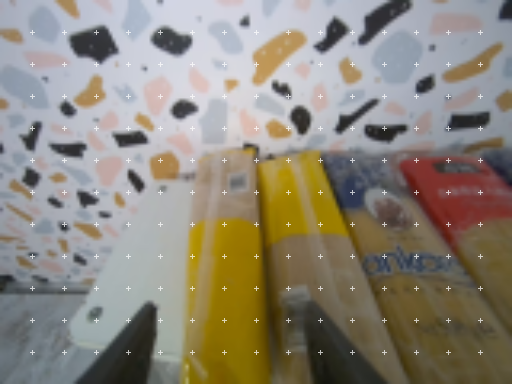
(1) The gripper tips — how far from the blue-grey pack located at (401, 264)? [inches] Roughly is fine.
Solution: About 6 inches.
